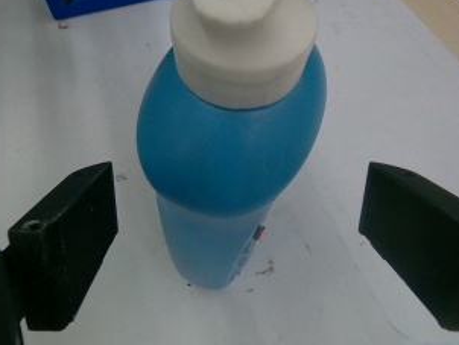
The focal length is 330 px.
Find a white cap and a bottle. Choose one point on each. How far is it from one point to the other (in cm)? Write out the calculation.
White cap: at (242, 22), depth ≈ 5.9 cm
Bottle: at (231, 113), depth ≈ 7.7 cm
Gap in the image plane ≈ 1.4 cm
Depth gap = 7.7 - 5.9 = 1.8 cm
Total distance = √(gap in the image plane² + depth gap²) = √(1.4² + 1.8²) = 2.3 cm
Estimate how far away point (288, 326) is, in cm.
21.2
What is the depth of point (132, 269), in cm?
22.7
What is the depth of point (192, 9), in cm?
6.6
